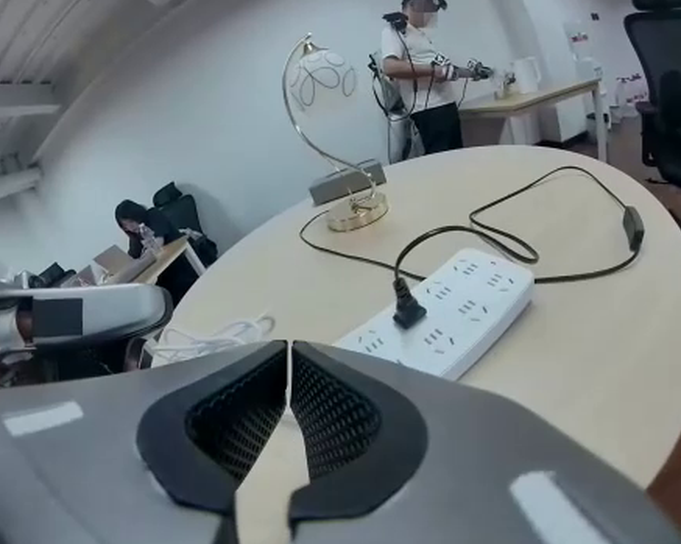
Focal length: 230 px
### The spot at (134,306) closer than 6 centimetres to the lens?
no

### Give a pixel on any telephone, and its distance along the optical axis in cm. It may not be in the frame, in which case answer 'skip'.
skip

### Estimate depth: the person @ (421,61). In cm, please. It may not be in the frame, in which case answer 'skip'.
103.6

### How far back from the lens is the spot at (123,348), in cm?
10.0

